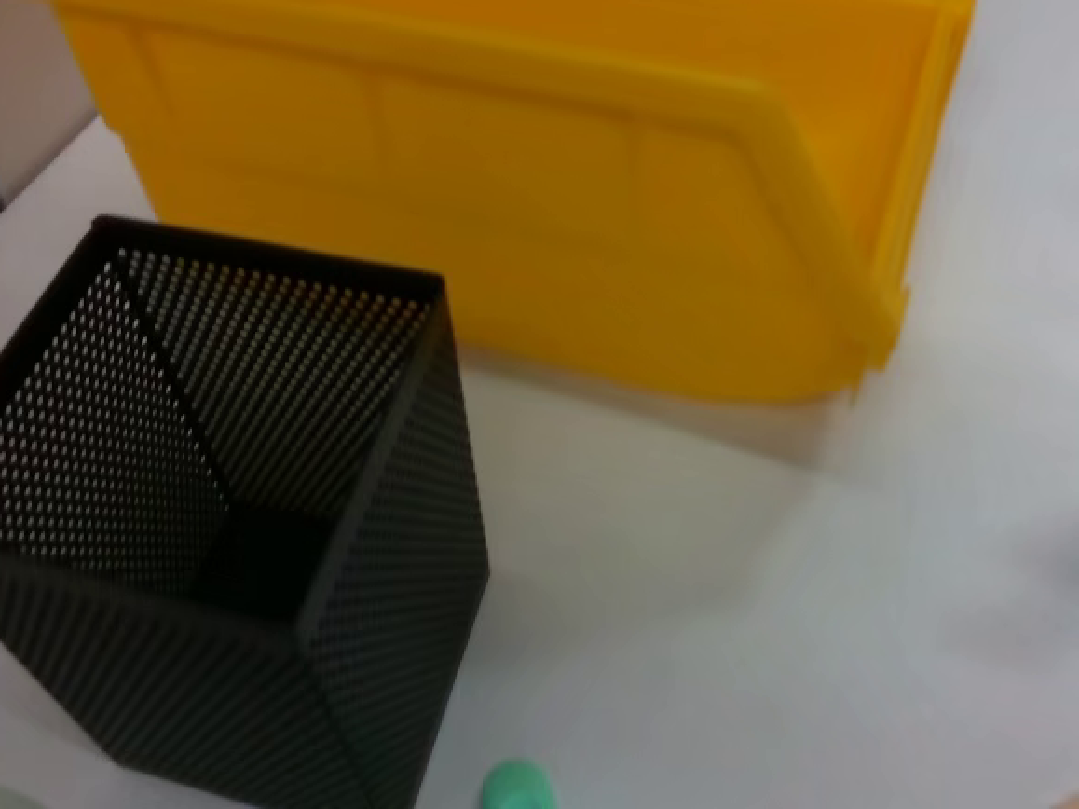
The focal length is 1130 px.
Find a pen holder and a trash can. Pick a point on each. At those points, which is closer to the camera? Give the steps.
Pen holder: at (243, 532), depth: about 29.0 cm
Trash can: at (502, 159), depth: about 25.6 cm
Depths: 25.6 < 29.0
Answer: trash can
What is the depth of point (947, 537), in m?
0.28
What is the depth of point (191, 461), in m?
0.27
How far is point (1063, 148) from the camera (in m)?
0.36
